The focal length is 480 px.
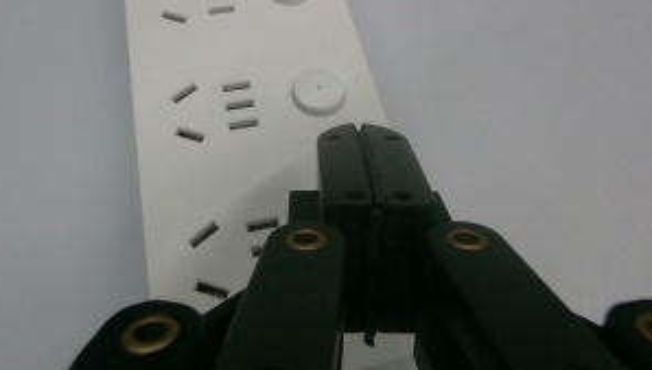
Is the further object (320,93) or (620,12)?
(620,12)

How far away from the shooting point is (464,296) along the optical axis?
0.211 feet

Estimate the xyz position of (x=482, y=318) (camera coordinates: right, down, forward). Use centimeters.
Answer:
(2.0, 1.7, 6.0)

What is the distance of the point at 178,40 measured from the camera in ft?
0.455

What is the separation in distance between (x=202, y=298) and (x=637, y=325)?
0.272ft

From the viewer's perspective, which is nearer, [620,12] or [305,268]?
[305,268]

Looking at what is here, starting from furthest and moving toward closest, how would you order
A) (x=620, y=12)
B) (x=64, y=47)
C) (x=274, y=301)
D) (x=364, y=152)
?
(x=620, y=12) > (x=64, y=47) > (x=364, y=152) > (x=274, y=301)

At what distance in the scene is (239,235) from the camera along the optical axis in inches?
4.51

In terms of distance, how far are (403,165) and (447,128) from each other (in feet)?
0.281

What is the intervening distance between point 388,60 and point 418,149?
0.133ft

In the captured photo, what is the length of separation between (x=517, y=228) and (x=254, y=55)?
0.330 feet

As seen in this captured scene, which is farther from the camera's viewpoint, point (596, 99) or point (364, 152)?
point (596, 99)

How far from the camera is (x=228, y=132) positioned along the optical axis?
12.6 cm

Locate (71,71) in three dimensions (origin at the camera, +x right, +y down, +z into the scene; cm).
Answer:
(-9.0, -4.0, 16.8)

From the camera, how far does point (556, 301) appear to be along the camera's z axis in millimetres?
64

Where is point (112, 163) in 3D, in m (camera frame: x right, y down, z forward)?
(-0.069, -0.007, 0.154)

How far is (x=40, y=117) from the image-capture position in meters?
0.159

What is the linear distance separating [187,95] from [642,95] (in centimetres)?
17.1

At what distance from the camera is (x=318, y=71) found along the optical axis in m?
0.135

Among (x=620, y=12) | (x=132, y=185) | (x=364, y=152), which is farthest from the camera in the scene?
(x=620, y=12)

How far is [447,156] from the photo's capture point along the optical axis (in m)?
0.168

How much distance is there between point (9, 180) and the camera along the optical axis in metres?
0.149

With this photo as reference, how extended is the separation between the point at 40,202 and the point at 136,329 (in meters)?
0.107
